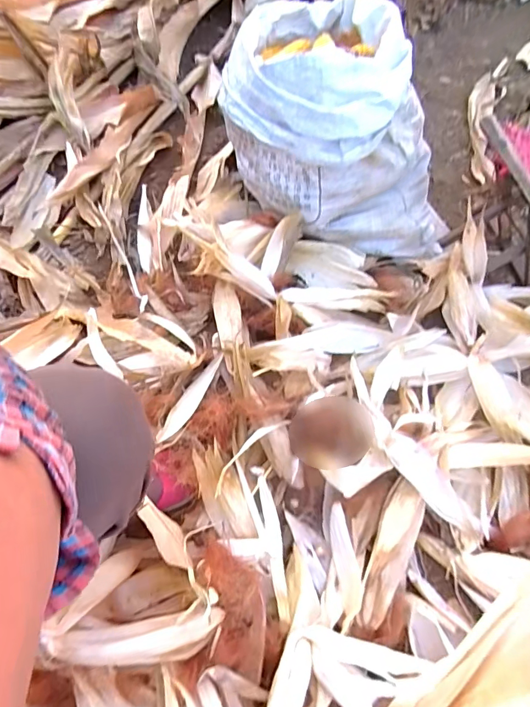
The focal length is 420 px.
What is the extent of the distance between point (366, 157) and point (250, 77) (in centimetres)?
23.7

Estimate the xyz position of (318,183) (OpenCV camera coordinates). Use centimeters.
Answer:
(9.6, -30.9, 77.8)

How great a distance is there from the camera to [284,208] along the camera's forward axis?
84.1 cm

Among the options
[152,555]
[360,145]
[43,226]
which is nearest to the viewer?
[152,555]

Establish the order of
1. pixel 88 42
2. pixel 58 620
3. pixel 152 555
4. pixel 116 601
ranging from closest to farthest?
pixel 58 620 < pixel 116 601 < pixel 152 555 < pixel 88 42

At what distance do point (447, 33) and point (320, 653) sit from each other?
1.918 metres

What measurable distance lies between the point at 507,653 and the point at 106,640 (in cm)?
43.6

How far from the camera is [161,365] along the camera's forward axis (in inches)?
29.22

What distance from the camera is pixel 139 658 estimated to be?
0.470 m

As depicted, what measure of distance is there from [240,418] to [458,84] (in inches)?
54.55

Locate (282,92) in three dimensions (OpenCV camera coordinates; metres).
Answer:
(0.026, -0.411, 0.670)

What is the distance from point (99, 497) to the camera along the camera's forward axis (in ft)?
0.994

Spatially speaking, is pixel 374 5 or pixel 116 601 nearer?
pixel 116 601

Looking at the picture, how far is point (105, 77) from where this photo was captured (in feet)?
3.462

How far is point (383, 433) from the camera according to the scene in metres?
0.707

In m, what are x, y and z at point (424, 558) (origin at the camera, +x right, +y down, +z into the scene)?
(0.276, 0.358, 0.741)

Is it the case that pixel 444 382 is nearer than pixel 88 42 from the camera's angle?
Yes

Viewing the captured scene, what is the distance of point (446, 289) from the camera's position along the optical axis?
2.976 ft

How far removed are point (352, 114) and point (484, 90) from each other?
3.310 ft

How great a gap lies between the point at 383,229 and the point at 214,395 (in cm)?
50.0

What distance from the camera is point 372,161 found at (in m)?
0.756

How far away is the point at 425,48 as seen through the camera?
4.782 feet

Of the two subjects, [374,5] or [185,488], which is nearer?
[185,488]
